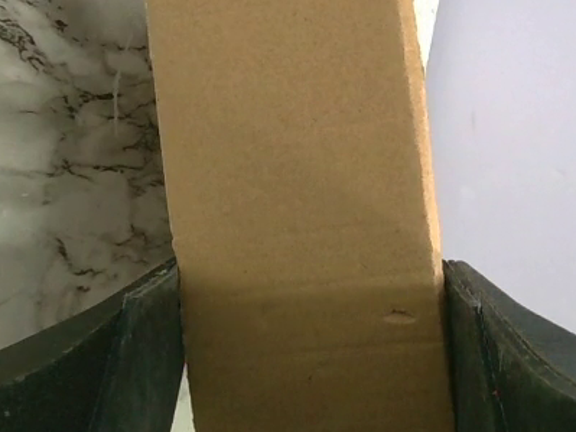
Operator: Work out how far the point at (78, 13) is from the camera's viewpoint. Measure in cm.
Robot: 19.9
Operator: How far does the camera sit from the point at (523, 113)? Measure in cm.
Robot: 74.5
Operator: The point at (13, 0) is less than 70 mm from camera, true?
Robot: Nope.
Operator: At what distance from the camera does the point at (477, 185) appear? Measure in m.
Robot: 0.754
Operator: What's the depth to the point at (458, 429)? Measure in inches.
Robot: 4.8
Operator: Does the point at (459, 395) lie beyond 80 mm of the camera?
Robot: Yep.
